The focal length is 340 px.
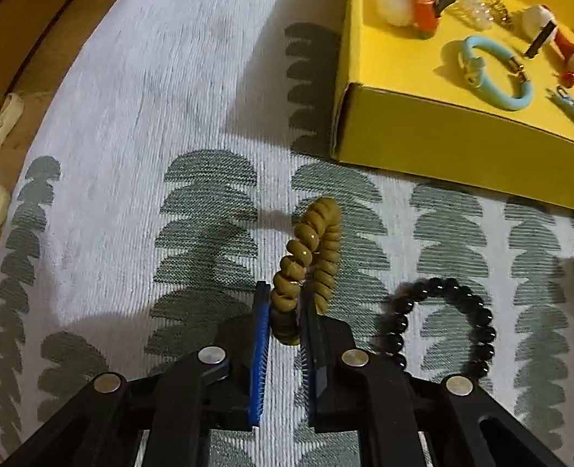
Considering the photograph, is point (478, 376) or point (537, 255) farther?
point (537, 255)

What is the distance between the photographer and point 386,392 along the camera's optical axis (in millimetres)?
66

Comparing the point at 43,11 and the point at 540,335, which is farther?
the point at 43,11

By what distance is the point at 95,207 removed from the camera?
153 mm

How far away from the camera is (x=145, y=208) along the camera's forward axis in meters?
0.152

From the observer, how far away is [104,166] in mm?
161

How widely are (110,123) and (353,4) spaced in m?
0.145

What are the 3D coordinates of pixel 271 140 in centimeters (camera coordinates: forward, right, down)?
(16.0, -0.8, -4.5)

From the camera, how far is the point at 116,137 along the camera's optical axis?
165 mm

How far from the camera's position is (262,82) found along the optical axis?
16.9cm

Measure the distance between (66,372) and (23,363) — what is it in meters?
0.034

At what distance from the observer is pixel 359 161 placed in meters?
0.154

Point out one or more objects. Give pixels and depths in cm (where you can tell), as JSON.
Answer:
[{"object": "black bead bracelet", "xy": [440, 328]}, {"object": "yellow box", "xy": [470, 155], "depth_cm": 13.4}, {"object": "tan spiral hair tie", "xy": [310, 249]}, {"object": "blue bracelet", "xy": [495, 80]}]

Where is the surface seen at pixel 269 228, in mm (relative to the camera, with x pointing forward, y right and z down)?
(151, -8, -2)

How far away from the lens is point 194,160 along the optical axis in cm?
15.6

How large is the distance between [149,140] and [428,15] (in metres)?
0.184

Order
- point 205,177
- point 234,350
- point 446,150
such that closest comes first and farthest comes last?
point 234,350
point 446,150
point 205,177

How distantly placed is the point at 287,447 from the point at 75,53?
3.256 ft
